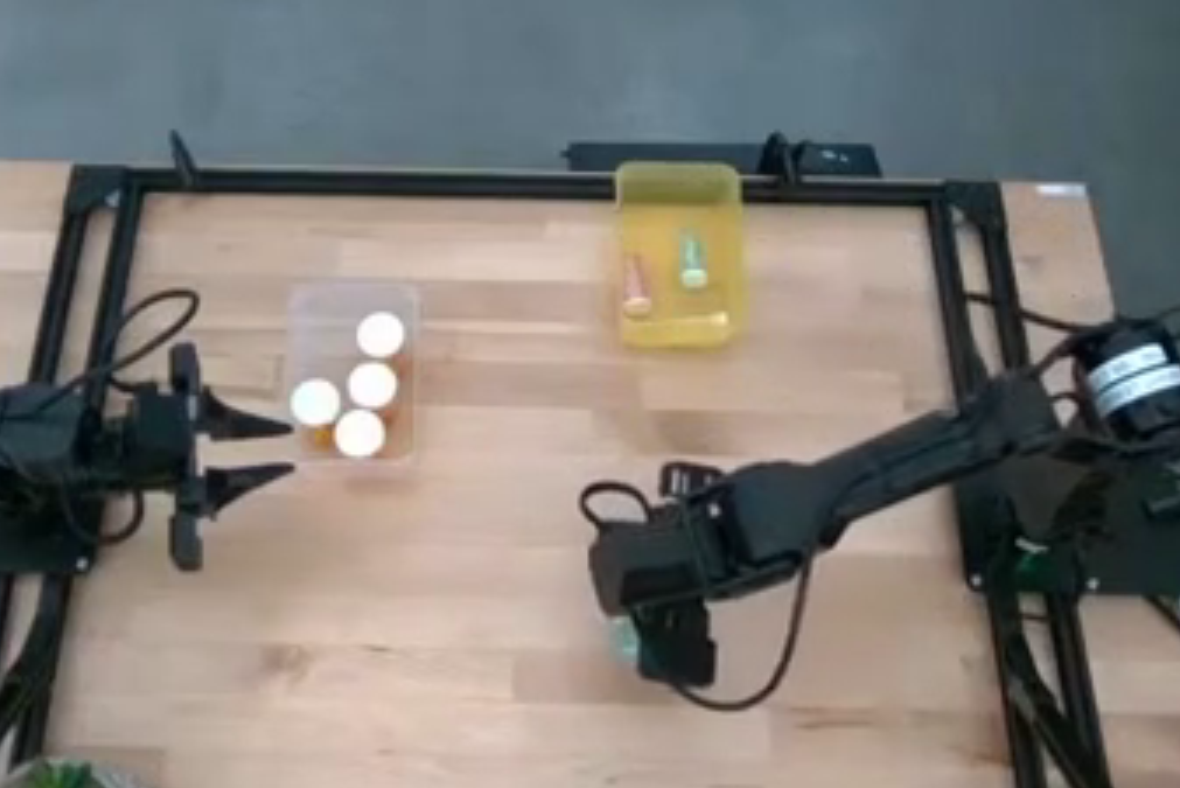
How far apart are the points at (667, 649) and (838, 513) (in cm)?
23.0
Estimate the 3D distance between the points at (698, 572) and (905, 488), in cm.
16.1
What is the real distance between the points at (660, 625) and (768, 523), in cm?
21.1
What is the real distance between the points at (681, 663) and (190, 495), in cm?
41.2
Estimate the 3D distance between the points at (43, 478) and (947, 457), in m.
0.635
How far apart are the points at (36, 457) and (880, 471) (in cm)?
57.8
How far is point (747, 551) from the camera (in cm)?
76.2
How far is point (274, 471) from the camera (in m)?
0.905
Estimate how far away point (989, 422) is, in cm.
68.2
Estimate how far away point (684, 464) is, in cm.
95.4
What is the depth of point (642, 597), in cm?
80.5
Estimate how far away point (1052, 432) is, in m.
0.664
